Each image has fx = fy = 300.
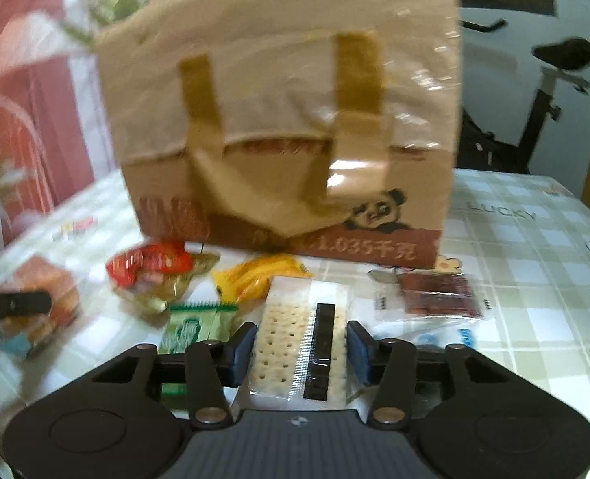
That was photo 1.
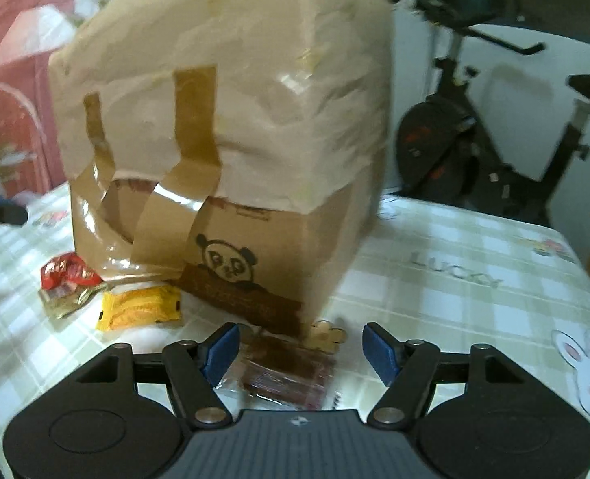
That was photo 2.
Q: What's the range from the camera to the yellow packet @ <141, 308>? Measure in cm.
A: 19.8cm
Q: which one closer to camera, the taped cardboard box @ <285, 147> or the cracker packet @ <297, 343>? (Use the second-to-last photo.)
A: the cracker packet
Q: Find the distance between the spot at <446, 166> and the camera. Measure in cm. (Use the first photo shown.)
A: 16.8cm
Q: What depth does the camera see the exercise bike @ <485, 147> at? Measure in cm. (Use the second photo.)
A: 89.7cm
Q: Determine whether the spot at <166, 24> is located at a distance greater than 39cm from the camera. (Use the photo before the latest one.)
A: no
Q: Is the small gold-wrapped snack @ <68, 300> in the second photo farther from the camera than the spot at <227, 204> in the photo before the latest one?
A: yes
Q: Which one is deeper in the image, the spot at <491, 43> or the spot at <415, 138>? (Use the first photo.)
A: the spot at <491, 43>
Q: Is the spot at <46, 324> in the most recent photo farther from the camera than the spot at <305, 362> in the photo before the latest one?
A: yes
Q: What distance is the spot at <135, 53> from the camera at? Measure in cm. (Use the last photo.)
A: 13.0cm
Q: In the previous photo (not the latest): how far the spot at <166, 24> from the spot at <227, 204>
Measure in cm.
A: 14.8cm
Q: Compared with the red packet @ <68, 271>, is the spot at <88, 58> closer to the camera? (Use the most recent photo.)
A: yes
